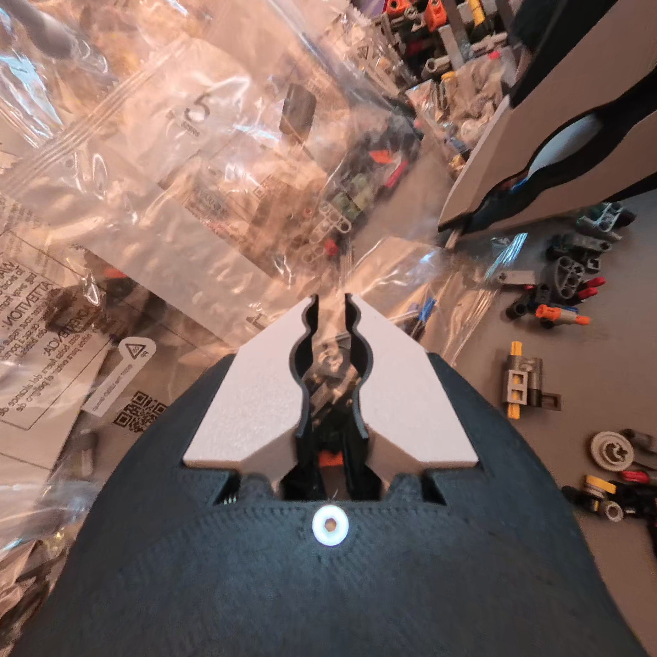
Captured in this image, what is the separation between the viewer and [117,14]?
168 mm

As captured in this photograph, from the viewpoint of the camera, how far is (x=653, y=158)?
10.7cm

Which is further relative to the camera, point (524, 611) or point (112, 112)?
point (112, 112)

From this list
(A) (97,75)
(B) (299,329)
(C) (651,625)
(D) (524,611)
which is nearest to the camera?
(D) (524,611)

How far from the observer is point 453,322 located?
0.534 ft

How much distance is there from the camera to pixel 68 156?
119 mm

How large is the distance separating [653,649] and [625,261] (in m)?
0.191

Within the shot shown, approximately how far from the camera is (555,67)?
9.6 cm

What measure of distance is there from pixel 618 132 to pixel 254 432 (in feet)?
0.551

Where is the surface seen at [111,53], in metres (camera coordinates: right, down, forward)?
(-0.120, -0.153, 0.160)

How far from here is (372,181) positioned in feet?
0.551

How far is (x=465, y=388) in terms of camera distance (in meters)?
0.081

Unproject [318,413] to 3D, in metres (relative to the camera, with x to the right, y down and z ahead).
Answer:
(-0.005, 0.045, 0.151)

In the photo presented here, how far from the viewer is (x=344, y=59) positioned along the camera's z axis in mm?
174

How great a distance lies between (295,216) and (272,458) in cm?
12.6

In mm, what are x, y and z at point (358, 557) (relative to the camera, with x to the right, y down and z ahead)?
(5, 36, 45)

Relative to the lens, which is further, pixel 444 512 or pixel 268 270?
pixel 268 270

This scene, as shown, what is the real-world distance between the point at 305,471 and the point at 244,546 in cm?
10.2

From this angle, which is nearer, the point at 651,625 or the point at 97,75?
the point at 651,625

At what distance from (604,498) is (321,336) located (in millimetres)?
161

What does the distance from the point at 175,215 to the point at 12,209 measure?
5.4 cm

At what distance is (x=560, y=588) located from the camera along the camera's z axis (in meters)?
0.043

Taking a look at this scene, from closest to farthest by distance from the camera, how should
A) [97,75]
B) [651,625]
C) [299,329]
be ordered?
1. [299,329]
2. [651,625]
3. [97,75]
